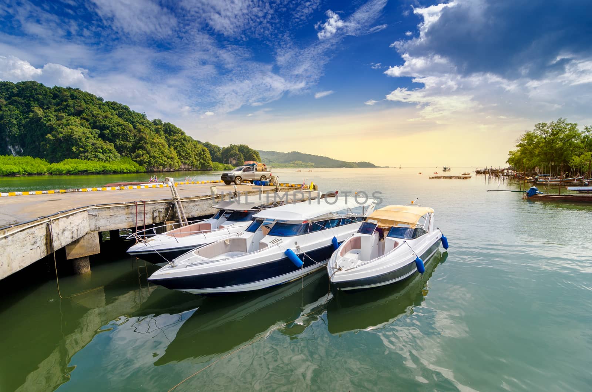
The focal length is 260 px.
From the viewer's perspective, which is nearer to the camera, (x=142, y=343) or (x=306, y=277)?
(x=142, y=343)

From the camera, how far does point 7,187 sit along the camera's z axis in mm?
35062

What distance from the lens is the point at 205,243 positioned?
993cm

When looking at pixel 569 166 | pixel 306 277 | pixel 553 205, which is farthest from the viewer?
pixel 569 166

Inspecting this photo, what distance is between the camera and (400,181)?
71188 millimetres

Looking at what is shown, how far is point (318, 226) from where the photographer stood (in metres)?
10.1

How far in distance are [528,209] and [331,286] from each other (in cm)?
2628

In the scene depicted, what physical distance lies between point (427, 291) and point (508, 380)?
386 cm

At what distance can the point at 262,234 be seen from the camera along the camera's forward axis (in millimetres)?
9820

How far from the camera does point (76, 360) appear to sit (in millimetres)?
5699

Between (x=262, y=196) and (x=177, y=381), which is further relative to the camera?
(x=262, y=196)

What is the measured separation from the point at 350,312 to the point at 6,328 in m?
9.15

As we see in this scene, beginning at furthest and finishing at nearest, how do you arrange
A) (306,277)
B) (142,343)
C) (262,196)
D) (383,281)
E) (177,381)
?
(262,196)
(306,277)
(383,281)
(142,343)
(177,381)

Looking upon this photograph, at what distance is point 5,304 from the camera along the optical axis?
7797 millimetres

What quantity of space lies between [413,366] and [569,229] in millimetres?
18771

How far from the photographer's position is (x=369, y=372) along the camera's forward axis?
17.3 feet

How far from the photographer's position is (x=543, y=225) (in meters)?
18.0

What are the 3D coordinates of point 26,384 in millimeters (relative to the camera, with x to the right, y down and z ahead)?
(-5276, 3677, 4996)

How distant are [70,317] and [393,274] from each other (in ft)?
31.6

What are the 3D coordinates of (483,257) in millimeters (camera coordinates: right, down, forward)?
(8620, 2839, 11781)

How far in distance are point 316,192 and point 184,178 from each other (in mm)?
50448

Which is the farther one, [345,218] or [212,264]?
[345,218]

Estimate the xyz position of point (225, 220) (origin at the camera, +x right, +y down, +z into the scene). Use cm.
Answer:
(-336, 118, 1224)
